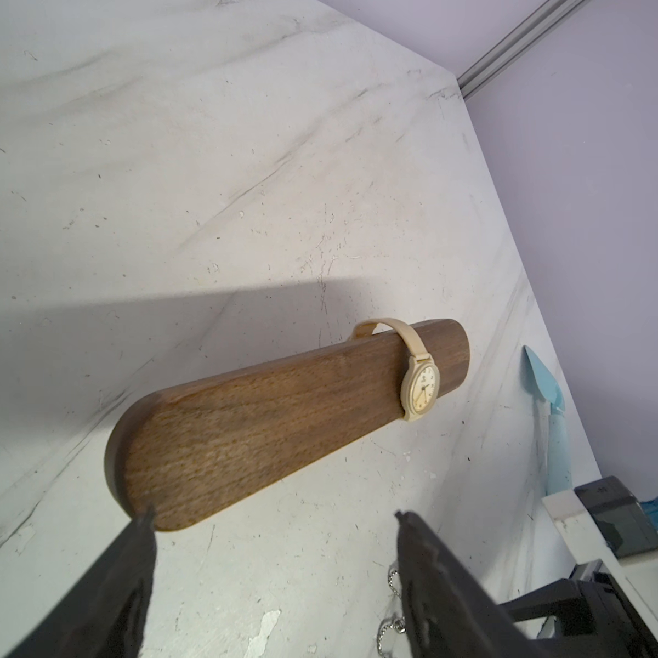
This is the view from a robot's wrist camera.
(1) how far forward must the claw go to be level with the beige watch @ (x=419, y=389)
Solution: Approx. 12.1 cm.
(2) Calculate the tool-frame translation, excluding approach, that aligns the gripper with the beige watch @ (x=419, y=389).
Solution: Right: 8.3 cm; down: 4.6 cm.
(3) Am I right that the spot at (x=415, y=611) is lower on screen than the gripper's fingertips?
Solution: Yes.
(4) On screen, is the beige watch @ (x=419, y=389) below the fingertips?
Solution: No.
